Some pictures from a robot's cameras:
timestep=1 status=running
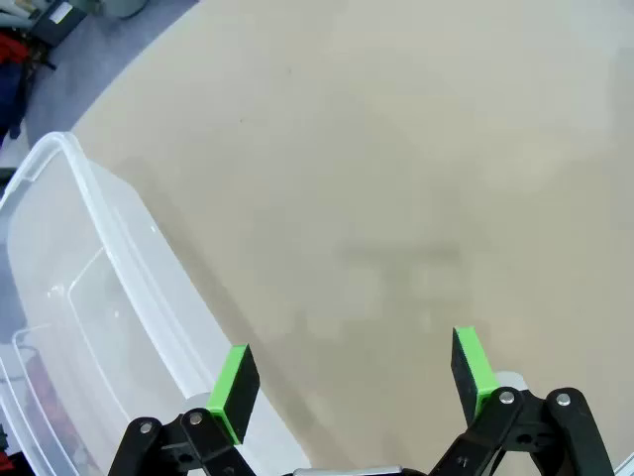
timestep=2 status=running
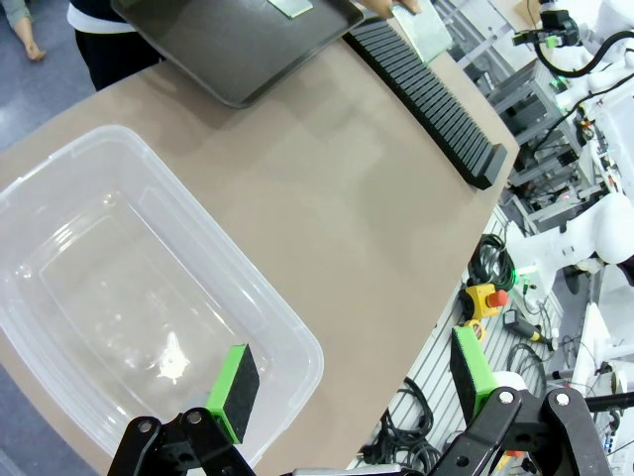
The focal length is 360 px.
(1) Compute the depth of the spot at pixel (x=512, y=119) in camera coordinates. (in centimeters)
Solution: roughly 237.2 cm
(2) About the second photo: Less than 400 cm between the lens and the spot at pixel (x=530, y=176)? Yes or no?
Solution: yes
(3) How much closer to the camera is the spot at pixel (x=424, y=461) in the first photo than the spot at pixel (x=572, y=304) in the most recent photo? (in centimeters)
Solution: 253.1 cm
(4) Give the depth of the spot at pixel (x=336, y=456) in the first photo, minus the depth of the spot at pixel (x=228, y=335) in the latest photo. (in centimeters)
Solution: -16.4 cm
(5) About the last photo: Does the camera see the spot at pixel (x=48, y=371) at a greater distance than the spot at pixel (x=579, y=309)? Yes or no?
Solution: no
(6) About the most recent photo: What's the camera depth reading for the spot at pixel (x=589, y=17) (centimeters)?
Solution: roughly 56.0 cm
